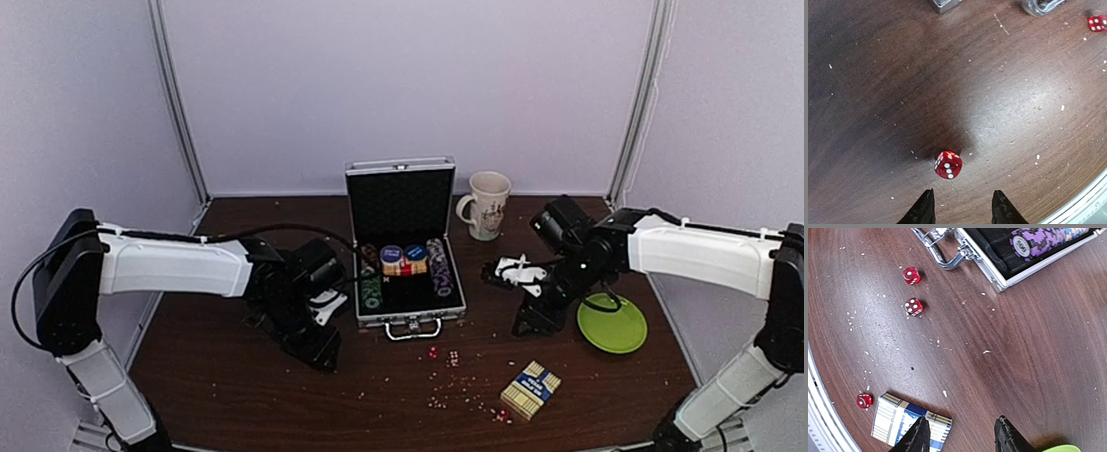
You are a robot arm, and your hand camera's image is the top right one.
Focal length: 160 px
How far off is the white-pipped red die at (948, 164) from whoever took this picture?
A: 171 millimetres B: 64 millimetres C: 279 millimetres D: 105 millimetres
D: 105 millimetres
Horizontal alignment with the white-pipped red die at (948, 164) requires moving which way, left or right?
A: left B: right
A: left
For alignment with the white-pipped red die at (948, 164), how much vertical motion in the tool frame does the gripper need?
up 13 millimetres
